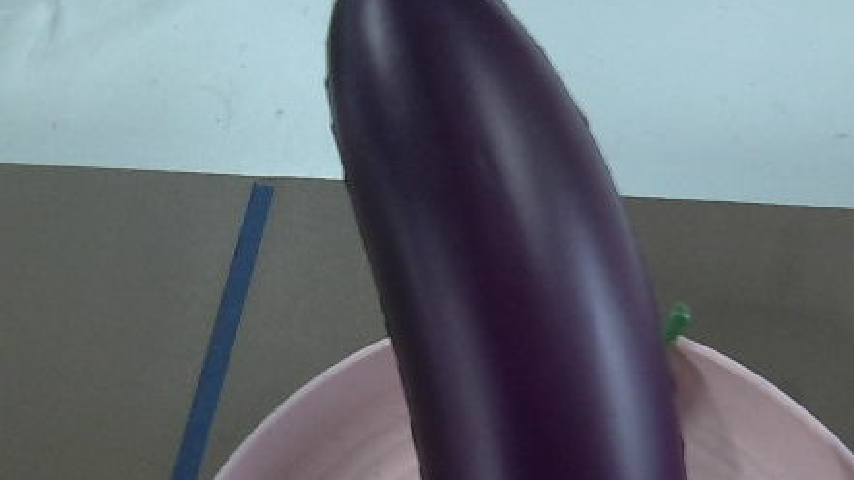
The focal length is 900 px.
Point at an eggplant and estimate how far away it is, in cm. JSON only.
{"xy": [508, 271], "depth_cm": 10.3}
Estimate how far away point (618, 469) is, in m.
0.103
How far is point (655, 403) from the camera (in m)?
0.107
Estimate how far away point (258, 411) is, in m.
0.317
